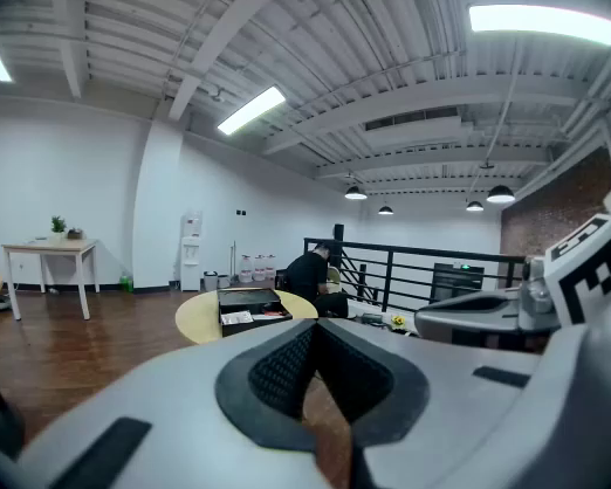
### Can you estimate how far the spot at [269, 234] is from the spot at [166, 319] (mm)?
Approx. 2613 mm

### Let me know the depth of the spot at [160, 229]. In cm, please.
Approx. 221.1 cm

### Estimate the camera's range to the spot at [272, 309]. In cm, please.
Approx. 67.6 cm

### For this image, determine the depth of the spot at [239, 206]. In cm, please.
Approx. 328.8 cm

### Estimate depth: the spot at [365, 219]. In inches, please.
Approx. 252.7 in

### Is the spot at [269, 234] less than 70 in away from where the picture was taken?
Nope

